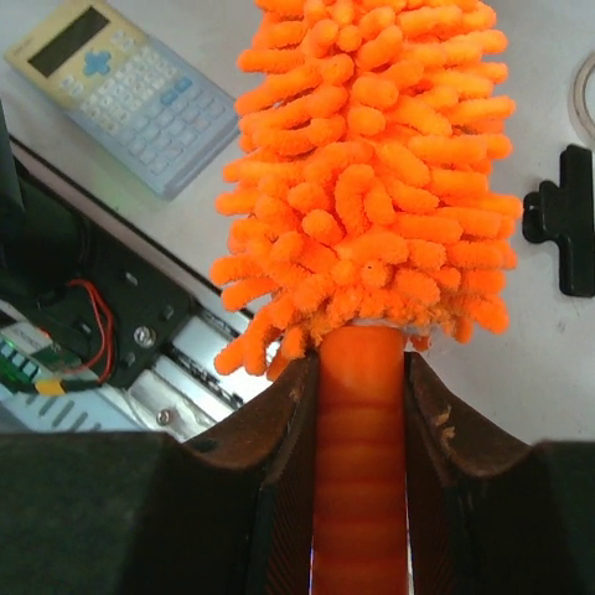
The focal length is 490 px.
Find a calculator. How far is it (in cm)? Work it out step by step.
Pixel: (141, 102)
Edges: (87, 132), (164, 44)
Span in the image = √((164 - 87)² + (132 - 44)²) = 117 px
Actual span ≈ 8.0 cm
Distance from the camera = focal length × actual span / span in the image = 490 × 8.0 / 117 = 33.5 cm
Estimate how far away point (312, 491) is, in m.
0.110
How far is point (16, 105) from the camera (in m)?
0.344
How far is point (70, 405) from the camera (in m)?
0.291
